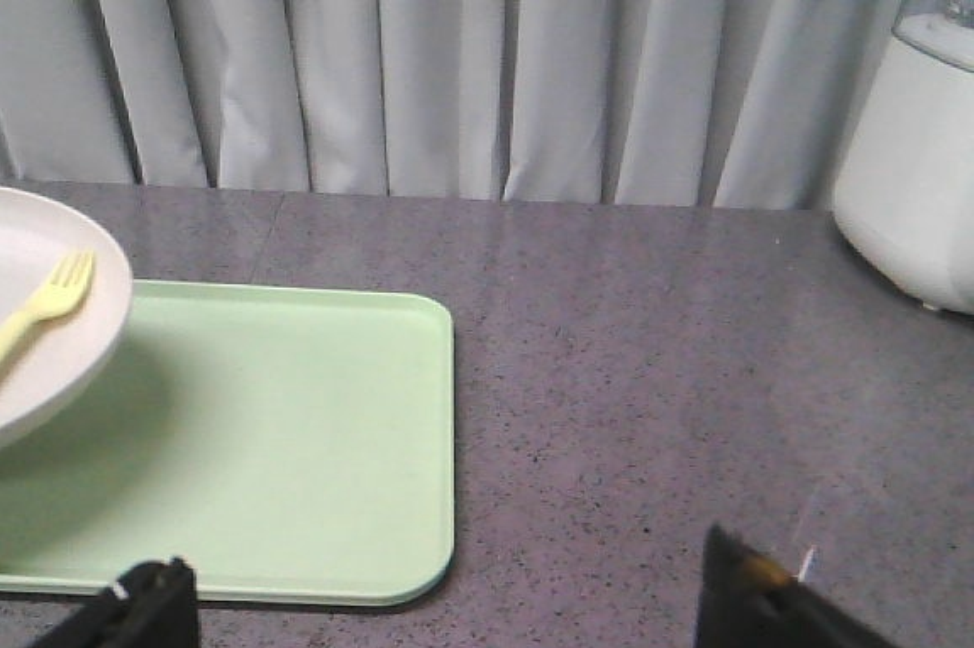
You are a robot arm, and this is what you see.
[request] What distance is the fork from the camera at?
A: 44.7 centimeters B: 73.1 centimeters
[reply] A
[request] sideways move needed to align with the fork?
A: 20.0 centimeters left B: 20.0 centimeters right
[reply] A
